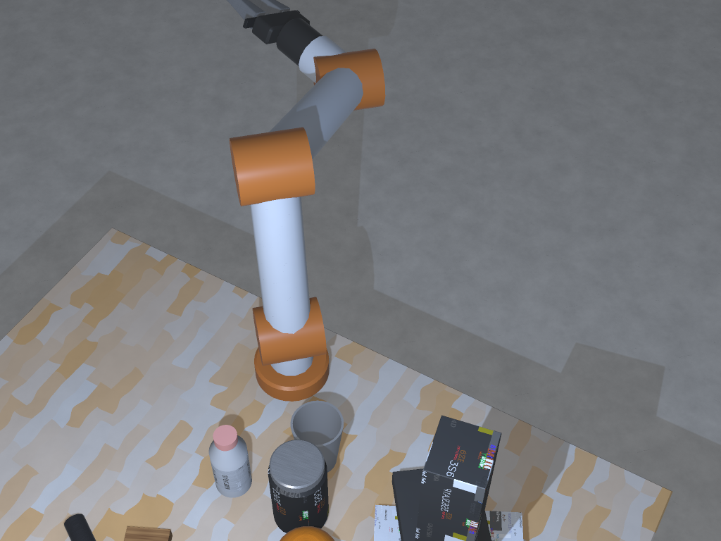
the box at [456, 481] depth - 3 ft
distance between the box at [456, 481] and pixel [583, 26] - 7 ft
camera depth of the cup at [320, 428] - 4 ft
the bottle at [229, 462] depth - 4 ft
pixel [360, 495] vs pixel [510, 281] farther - Pixel [510, 281]
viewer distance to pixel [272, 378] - 5 ft
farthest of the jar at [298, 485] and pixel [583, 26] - Pixel [583, 26]
